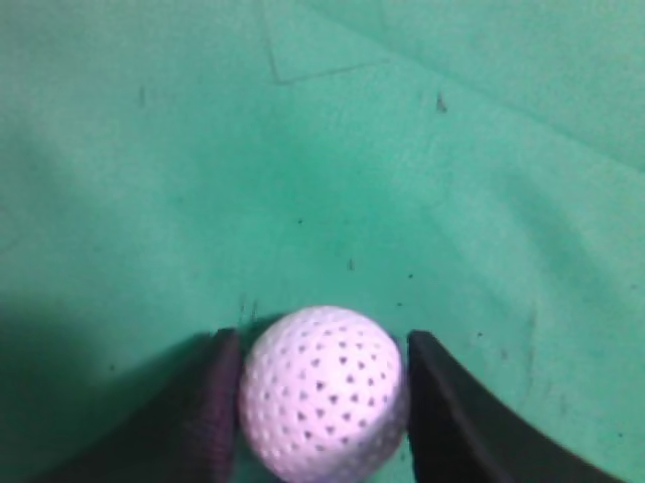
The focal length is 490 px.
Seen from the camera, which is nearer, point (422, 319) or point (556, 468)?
point (556, 468)

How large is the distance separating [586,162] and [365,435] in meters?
0.091

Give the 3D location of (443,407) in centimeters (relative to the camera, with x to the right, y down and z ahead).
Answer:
(2.0, 3.2, 8.5)

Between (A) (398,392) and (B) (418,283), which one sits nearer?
(A) (398,392)

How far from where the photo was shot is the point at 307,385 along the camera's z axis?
99 mm

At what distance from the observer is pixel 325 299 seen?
0.133 m

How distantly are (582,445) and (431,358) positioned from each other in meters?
0.071

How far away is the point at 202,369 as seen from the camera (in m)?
0.093

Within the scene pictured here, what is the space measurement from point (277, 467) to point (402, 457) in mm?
40

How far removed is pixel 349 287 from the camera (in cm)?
13.3

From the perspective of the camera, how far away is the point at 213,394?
0.285 ft

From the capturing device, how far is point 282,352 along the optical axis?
0.104m

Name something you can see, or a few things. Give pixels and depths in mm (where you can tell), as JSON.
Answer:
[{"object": "ball", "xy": [323, 393], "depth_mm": 98}, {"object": "green cloth", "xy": [403, 151]}]

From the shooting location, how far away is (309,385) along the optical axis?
0.324ft

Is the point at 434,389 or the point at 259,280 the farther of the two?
the point at 259,280

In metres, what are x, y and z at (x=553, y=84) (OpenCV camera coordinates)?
(0.060, -0.037, 0.131)

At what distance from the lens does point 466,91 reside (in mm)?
131
